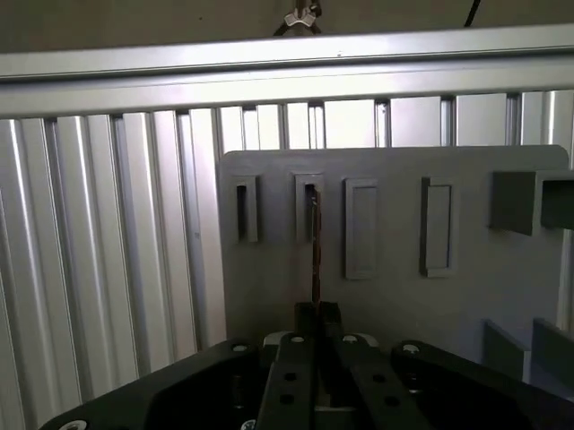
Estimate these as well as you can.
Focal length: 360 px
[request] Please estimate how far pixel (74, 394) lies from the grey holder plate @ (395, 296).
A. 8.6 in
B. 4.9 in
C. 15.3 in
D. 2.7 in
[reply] A
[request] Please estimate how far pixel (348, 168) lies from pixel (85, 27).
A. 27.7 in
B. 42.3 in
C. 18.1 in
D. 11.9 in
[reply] B
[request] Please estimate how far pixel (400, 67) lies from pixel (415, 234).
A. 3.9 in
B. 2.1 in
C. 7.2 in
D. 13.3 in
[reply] A
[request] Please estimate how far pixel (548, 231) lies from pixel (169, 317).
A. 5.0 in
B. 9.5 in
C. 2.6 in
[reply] B
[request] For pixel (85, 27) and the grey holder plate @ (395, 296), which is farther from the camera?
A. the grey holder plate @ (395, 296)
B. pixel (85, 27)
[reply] B
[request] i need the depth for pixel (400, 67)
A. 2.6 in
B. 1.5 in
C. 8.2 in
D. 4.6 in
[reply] C
